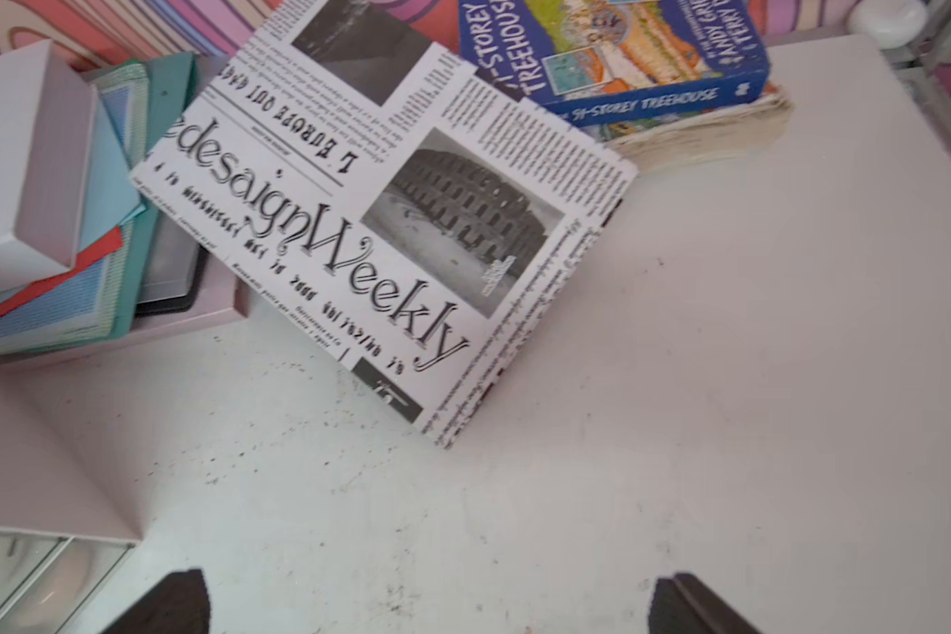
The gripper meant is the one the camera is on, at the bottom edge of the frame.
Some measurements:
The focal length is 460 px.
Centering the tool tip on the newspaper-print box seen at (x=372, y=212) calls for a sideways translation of 41 millimetres to the left.
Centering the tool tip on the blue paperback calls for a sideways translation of 123 millimetres to the right.
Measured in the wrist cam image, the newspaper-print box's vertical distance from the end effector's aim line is 28 millimetres up.
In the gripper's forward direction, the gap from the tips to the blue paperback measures 324 millimetres.
